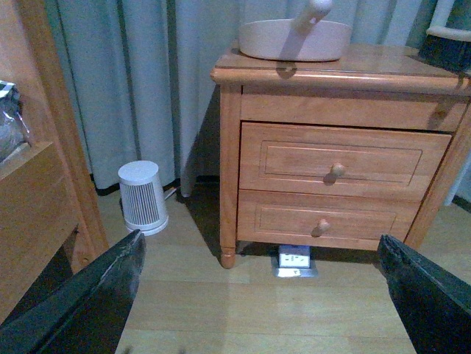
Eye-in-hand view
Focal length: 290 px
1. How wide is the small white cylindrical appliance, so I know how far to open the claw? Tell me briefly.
The span of the small white cylindrical appliance from edge to edge is 115 millimeters.
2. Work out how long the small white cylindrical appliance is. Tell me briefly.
End to end, the small white cylindrical appliance spans about 219 millimeters.
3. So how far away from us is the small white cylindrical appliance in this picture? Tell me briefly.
The small white cylindrical appliance is at a depth of 834 millimeters.
